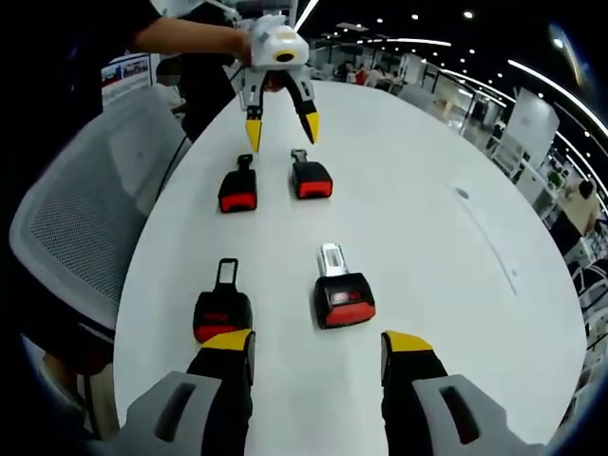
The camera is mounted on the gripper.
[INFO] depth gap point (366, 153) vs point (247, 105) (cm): 17.5
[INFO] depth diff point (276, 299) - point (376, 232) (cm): -6.9
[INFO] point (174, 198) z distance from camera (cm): 27.4
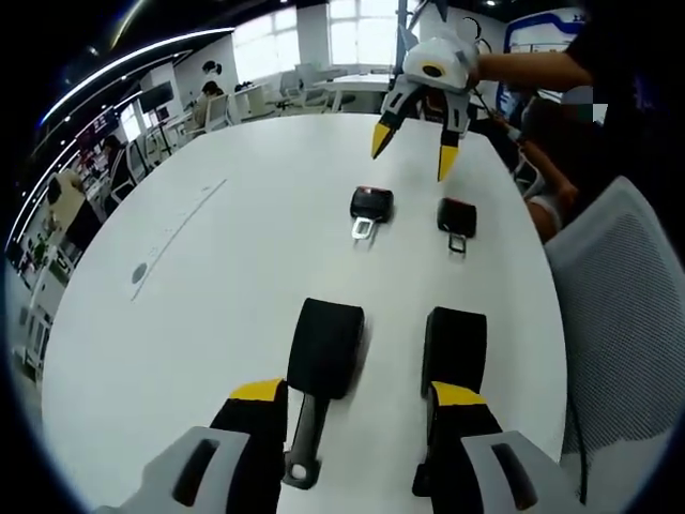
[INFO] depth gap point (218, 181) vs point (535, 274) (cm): 14.9
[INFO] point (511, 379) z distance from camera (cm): 16.1
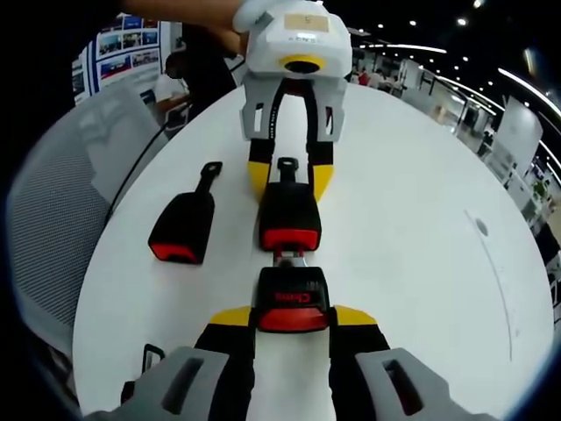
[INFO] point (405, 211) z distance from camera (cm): 21.1
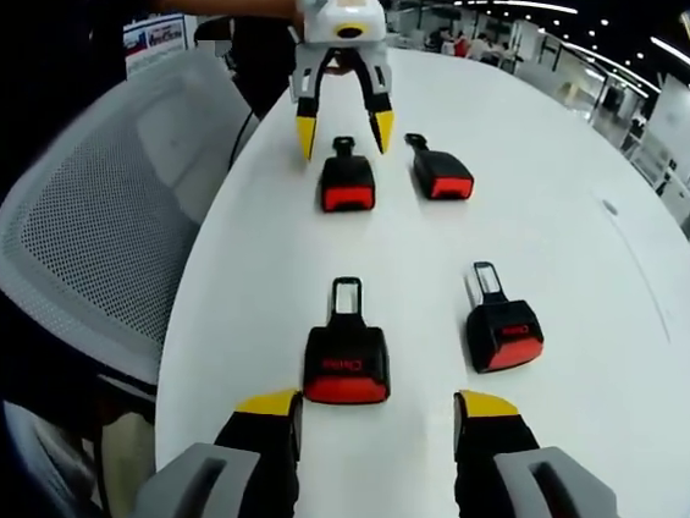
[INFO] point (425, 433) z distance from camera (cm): 13.4
